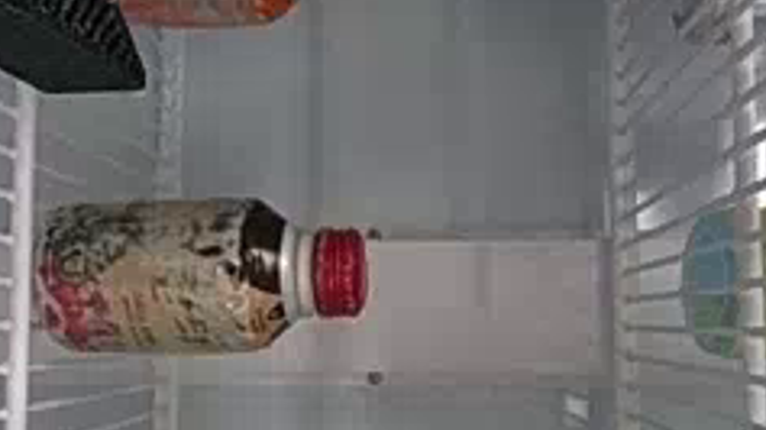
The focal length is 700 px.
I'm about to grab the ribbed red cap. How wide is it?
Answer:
Around 0.021 m
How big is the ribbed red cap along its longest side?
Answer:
Around 0.034 m
